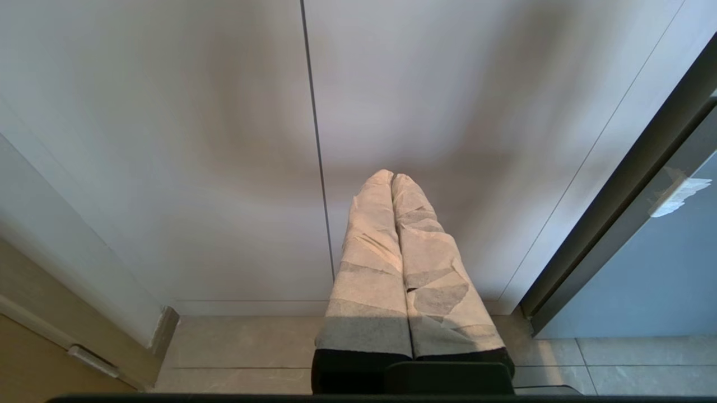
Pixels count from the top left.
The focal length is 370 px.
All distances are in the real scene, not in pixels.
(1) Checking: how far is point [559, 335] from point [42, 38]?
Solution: ~1.261 metres.
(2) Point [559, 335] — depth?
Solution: ~1.032 metres.
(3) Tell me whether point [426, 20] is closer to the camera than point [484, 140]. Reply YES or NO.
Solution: YES.
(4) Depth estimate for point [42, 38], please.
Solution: ~0.431 metres.
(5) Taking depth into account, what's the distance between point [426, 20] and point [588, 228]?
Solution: ~0.591 metres.
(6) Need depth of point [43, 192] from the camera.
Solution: ~0.591 metres.
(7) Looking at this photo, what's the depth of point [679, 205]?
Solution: ~0.588 metres.
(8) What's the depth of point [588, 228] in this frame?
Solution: ~0.767 metres.
